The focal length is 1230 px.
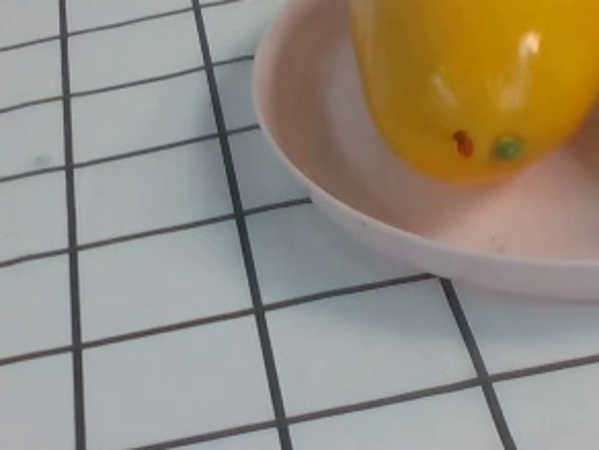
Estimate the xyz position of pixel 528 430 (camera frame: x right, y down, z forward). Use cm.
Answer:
(5.2, 4.7, 28.6)

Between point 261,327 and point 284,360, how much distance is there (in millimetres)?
15

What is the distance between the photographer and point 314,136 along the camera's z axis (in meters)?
0.376

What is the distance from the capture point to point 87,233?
37.1 centimetres

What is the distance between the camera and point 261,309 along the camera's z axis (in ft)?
1.089

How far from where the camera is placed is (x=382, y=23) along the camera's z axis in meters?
0.333

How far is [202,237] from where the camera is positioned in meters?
0.360

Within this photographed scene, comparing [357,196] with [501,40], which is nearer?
[501,40]

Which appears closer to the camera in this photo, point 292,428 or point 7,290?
point 292,428

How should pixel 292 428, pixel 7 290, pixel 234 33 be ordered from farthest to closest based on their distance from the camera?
pixel 234 33, pixel 7 290, pixel 292 428

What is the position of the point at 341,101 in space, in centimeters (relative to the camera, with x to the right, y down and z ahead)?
(1.3, -3.8, 39.1)

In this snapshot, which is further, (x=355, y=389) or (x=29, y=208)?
(x=29, y=208)

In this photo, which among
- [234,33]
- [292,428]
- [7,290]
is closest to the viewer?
[292,428]

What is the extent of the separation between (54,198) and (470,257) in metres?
0.147

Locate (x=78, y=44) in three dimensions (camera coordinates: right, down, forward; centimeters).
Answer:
(-8.2, -6.7, 45.8)

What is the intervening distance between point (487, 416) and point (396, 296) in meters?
0.047

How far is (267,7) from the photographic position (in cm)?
45.4

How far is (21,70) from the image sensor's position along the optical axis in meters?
0.452

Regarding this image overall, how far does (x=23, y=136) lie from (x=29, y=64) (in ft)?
0.151

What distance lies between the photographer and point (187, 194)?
1.234ft

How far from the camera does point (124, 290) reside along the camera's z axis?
34.8 centimetres

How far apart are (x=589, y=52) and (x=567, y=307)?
0.206ft

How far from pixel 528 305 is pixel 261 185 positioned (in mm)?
95
